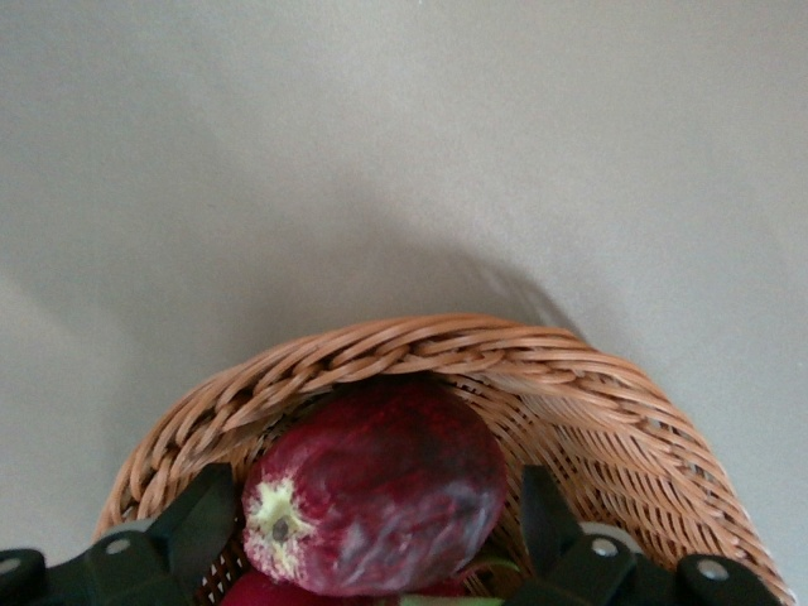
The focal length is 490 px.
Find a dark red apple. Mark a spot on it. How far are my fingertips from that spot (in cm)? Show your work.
Where the fingertips would meet: at (377, 493), depth ≈ 16.4 cm
Dark red apple: at (376, 495), depth ≈ 14.2 cm
Forward = object depth − fingertip depth = 14.2 − 16.4 = -2.2 cm
Right of the fingertips ≈ 0.1 cm
Down from the fingertips ≈ -0.8 cm
Straight-line distance = √(forward² + right² + down²) = √((-2.2)² + 0.1² + (-0.8)²) = 2.3 cm
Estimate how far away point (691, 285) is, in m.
0.216
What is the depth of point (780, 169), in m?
0.203
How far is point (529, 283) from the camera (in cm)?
21.1
